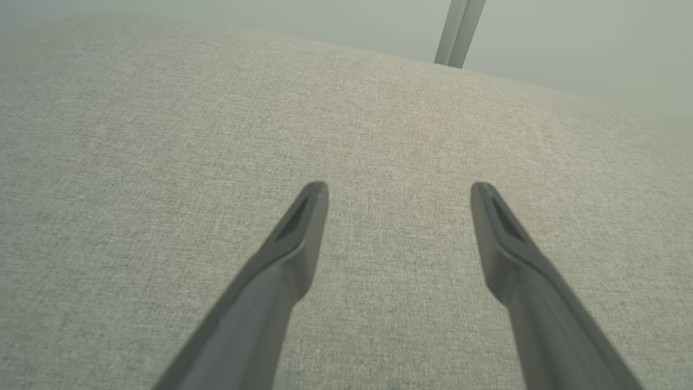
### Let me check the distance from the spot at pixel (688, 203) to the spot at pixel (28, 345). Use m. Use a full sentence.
The real-world distance between the spot at pixel (688, 203) and the spot at pixel (28, 345) is approximately 0.442 m.

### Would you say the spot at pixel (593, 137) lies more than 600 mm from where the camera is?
No

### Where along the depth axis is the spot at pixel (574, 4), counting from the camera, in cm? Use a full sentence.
From where the picture was taken, the spot at pixel (574, 4) is about 63.9 cm away.

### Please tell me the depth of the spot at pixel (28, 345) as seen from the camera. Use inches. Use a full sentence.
Seen from the camera, the spot at pixel (28, 345) lies at a depth of 6.2 in.

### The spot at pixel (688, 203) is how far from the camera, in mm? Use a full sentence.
The z-distance from the camera to the spot at pixel (688, 203) is 268 mm.

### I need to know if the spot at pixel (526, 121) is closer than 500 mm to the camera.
Yes

